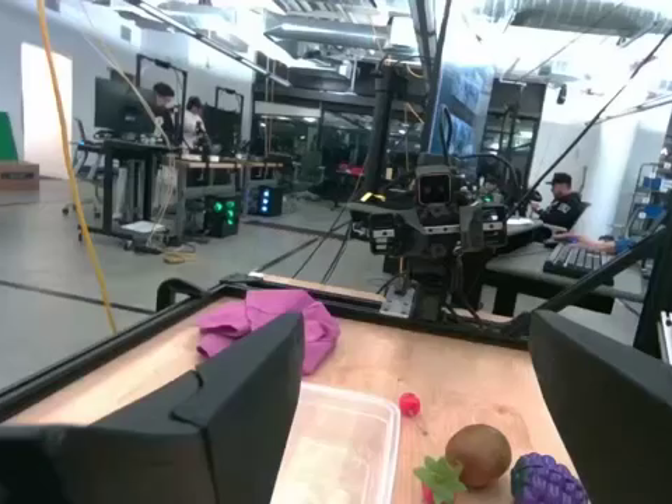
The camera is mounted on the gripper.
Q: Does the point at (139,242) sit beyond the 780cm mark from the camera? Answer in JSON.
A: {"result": false}
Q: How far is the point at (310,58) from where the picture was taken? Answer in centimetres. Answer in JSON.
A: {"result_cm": 514.9}
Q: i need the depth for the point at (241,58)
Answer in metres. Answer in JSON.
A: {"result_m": 5.106}
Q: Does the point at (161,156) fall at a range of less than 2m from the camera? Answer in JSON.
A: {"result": false}
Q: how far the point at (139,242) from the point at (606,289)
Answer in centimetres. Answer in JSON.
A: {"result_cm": 382.9}
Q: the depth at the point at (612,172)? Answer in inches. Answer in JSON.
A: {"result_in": 154.2}
